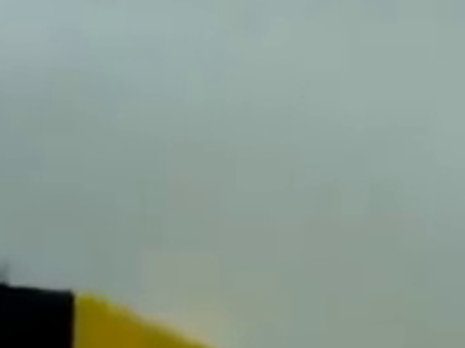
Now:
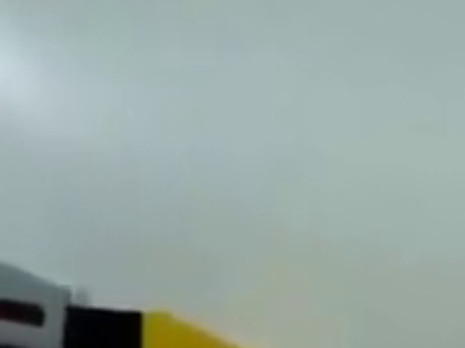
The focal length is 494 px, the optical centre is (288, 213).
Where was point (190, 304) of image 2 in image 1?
[106, 275]
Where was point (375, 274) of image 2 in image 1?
[307, 266]
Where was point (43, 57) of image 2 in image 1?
out of view
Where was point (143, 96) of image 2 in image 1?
[59, 32]
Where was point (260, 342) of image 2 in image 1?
[183, 323]
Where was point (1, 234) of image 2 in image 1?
out of view
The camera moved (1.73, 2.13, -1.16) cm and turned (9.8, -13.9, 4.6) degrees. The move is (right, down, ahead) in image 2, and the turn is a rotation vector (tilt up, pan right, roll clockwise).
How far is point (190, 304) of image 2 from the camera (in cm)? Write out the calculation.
In image 1: (106, 275)
Lens distortion: too large to triangulate
Depth by eye ≈ 19.0 cm
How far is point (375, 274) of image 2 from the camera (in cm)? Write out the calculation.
In image 1: (307, 266)
Lens distortion: small
Without the rotation = (307, 266) rotated by (-9.8, 13.9, -4.6) degrees = (442, 352)
Parallax in y = 352 - 274 = 78 px
Pixels from centre = 352 - 213 = 139 px
Depth = (focal length · move down - pixels from centre · move ahead) / parallax = (494 · 2.13 - 139 · (-1.16)) / 78 = (1052.22 - (-161.24)) / 78 = 1213.46 / 78 = 15.6 cm
